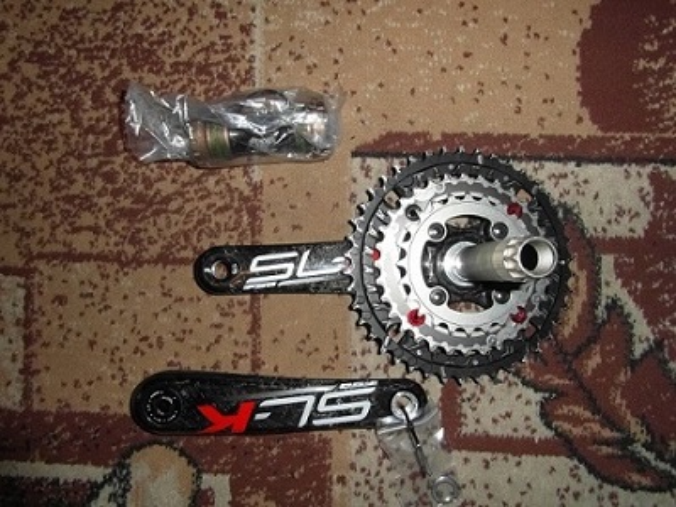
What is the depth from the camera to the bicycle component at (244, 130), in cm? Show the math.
Edge pixels: (123, 123), (338, 130)
Actual size parallel to the image plane ≈ 15.5 cm
Apparent size = sqrt((338 - 123)^2 + (130 - 123)^2) = 215 px
Focal length ≈ 470 px
Depth = focal length * actual size / apparent size = 470 * 15.5 / 215 = 33.9 cm
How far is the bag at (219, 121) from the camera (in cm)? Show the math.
Edge pixels: (123, 124), (338, 130)
Actual size parallel to the image plane ≈ 15.4 cm
Apparent size = sqrt((338 - 123)^2 + (130 - 124)^2) = 215 px
Depth = focal length * actual size / apparent size = 470 * 15.4 / 215 = 33.7 cm
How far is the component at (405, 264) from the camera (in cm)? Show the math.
Edge pixels: (205, 250), (514, 363)
Actual size parallel to the image plane ≈ 20.7 cm
Apparent size = sqrt((514 - 205)^2 + (363 - 250)^2) = 329 px
Depth = focal length * actual size / apparent size = 470 * 20.7 / 329 = 29.6 cm
